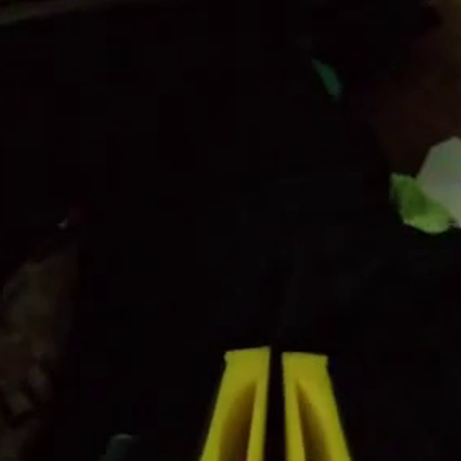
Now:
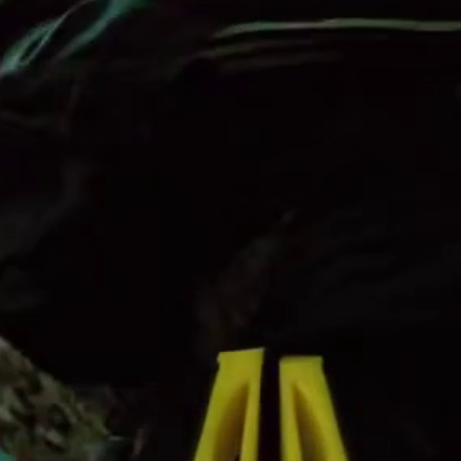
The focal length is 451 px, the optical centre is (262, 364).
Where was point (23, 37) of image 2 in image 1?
out of view
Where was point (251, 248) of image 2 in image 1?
[12, 282]
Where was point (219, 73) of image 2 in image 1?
out of view
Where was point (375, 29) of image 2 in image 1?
out of view
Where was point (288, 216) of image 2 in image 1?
[66, 223]
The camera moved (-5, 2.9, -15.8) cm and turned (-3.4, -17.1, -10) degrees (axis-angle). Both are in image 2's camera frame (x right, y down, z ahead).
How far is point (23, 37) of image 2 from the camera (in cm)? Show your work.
Same point in image 1: out of view, so can't triangulate
Depth ≈ 39.7 cm
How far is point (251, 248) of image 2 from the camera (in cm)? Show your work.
Same point in image 1: (12, 282)
Lens distortion: too large to triangulate
Depth ≈ 43.6 cm
